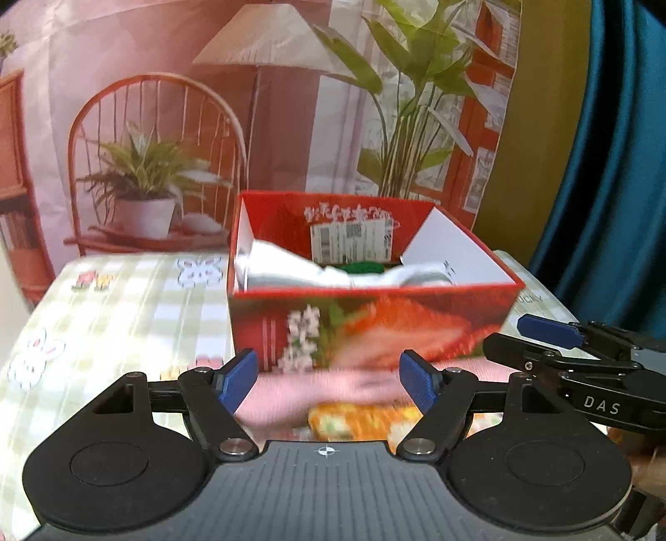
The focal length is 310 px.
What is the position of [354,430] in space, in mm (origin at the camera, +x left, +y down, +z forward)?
(-19, 122, 241)

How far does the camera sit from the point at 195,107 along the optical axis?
0.441 m

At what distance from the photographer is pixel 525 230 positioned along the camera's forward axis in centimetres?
70.4

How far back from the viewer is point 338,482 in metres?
0.052

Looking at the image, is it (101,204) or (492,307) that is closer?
(492,307)

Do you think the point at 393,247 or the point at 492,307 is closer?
the point at 492,307

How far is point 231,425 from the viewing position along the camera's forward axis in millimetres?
68

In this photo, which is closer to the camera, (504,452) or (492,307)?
(504,452)

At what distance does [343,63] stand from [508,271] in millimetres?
415

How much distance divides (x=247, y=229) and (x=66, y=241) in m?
0.532

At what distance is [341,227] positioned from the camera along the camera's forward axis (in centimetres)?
45.1

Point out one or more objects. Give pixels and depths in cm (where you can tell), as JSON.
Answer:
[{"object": "red strawberry-print box", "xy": [375, 325], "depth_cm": 27.2}, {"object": "blue curtain", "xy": [616, 167]}, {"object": "pink cloth", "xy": [316, 391], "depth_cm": 26.7}, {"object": "printed backdrop", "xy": [250, 104], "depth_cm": 45.7}]

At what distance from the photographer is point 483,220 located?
2.201 feet

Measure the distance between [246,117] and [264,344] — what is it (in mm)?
404

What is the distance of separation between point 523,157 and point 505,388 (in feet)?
2.343

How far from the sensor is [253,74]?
16.77 inches

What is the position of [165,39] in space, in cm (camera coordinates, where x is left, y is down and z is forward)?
(28.2, -41.3, 35.5)

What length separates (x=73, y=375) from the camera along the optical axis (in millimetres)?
255
